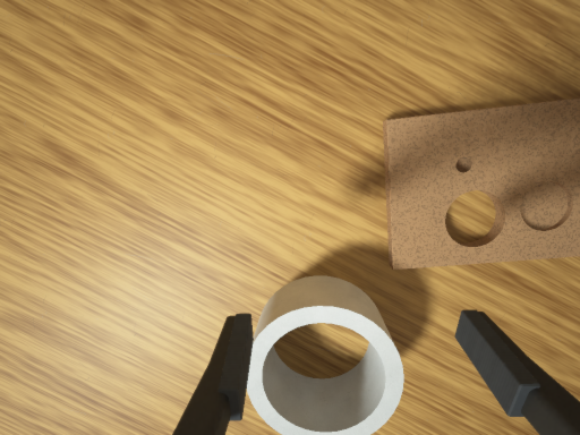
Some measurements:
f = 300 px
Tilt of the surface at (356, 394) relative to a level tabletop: 90°
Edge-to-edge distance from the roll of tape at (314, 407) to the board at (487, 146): 3cm
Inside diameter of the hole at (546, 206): 3cm
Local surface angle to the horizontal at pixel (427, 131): 0°
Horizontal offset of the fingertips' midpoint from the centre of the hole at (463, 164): 10cm
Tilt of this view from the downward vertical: 11°
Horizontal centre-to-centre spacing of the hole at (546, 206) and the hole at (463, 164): 6cm
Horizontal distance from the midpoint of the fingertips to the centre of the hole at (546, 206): 14cm
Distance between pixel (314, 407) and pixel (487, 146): 21cm
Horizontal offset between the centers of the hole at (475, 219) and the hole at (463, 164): 4cm
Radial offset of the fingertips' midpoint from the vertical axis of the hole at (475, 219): 10cm
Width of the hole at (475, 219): 4cm
